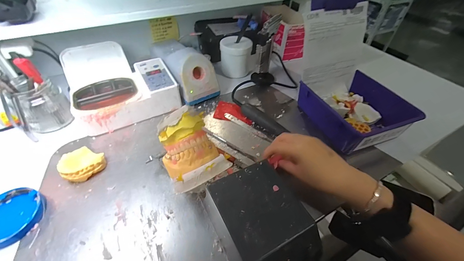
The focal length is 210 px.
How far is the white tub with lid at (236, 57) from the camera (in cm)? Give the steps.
Edges: (235, 35), (235, 78)
Physical size ≈ 10.9 cm
Size in the image = 78 - 35 = 43 px
Distance = focal length × physical size / size in the image = 210 × 10.9 / 43 = 53.2 cm
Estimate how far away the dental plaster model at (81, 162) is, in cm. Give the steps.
Edges: (58, 173), (104, 155)
Physical size ≈ 7.9 cm
Size in the image = √((104 - 58)² + (173 - 155)²) = 49 px
Distance = focal length × physical size / size in the image = 210 × 7.9 / 49 = 33.9 cm
